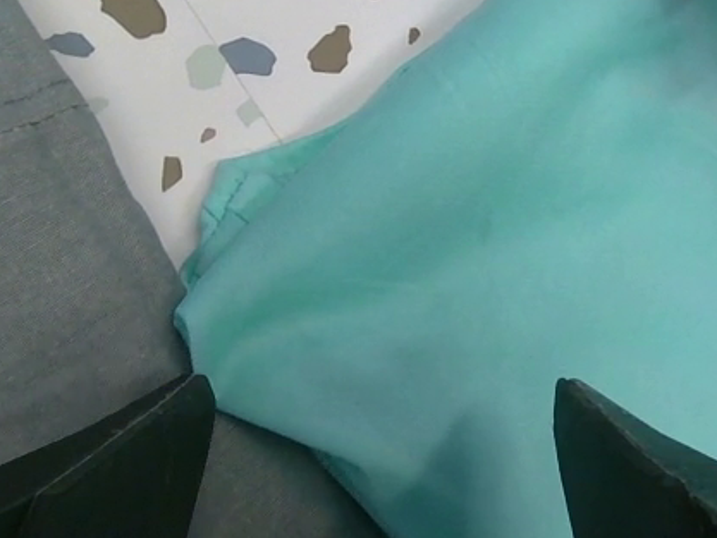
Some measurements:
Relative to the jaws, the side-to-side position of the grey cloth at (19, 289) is 7.5 centimetres to the left.
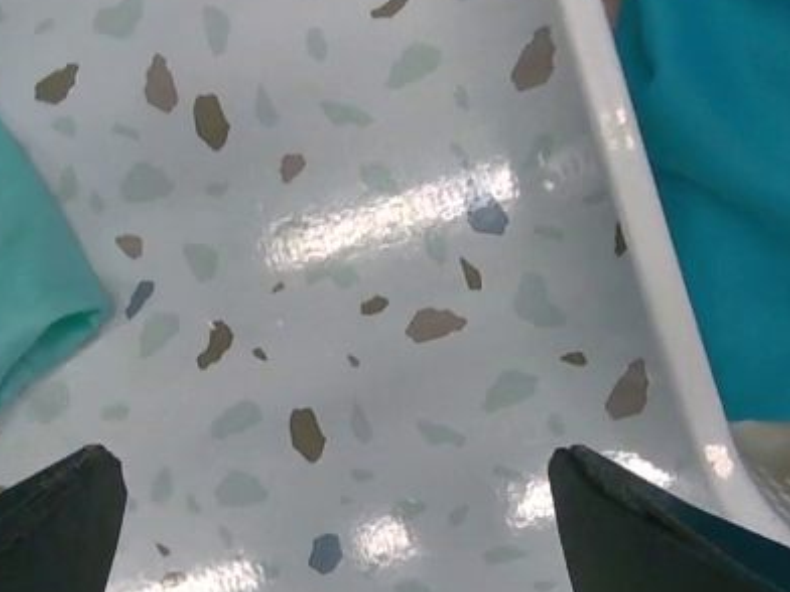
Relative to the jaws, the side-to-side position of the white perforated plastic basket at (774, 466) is 13.8 centimetres to the right.
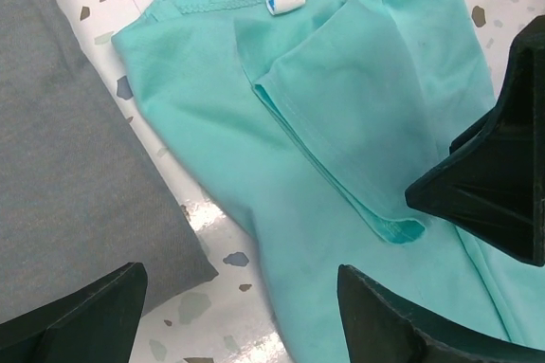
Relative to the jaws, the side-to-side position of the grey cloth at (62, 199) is 9.6 centimetres to the left.
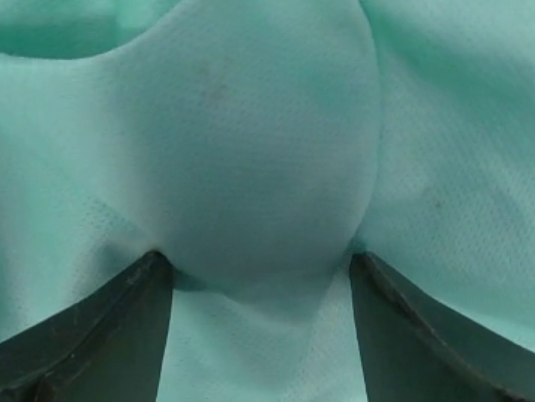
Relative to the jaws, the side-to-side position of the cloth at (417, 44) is 3.4 centimetres to the right.
